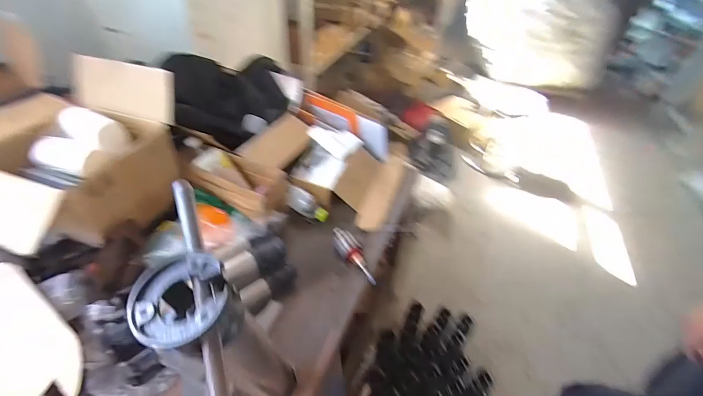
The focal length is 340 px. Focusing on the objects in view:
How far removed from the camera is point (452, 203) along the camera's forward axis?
1950 millimetres

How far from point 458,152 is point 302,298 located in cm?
204.7

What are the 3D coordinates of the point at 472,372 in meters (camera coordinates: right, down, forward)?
(0.376, 0.543, 1.045)

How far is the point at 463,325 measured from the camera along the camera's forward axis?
45.84 inches

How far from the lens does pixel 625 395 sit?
3.315 ft

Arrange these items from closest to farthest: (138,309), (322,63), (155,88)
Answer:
(138,309), (155,88), (322,63)

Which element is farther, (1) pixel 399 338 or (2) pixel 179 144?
(1) pixel 399 338

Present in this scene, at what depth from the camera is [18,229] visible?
0.624 metres

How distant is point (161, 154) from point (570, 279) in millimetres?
1859

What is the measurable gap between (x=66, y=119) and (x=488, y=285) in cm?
184.2

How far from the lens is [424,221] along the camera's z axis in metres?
2.000

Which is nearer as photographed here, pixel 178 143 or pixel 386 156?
pixel 178 143

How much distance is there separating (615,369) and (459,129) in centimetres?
165.2

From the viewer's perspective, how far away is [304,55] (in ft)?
6.798

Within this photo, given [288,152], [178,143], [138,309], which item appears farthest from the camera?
[288,152]

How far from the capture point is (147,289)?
0.887 ft

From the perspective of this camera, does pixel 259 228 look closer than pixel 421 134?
Yes

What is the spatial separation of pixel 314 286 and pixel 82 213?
52.5 cm

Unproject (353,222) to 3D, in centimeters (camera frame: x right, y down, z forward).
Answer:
(0.5, 7.2, 97.0)

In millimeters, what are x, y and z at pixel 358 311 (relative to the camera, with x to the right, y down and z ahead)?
(27, 472, 1401)

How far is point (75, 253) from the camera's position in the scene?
821mm

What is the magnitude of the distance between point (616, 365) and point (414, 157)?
5.126 ft

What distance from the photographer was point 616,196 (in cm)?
225.7
